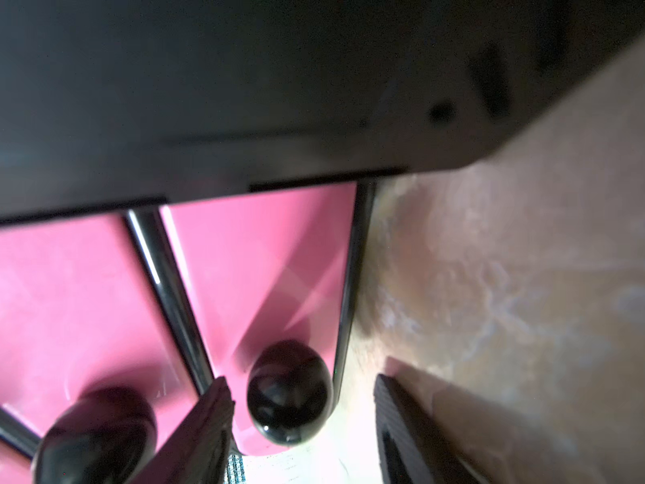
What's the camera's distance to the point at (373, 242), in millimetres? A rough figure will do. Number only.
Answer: 90
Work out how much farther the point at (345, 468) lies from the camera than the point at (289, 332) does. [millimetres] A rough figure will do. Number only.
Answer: 70
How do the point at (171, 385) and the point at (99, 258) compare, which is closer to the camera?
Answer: point at (99, 258)
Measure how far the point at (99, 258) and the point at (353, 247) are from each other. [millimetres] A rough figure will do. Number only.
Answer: 68
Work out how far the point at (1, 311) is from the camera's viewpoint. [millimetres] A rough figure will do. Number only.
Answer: 58
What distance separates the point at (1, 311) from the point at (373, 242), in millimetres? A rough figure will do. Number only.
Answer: 97
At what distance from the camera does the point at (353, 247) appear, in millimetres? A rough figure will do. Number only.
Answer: 89
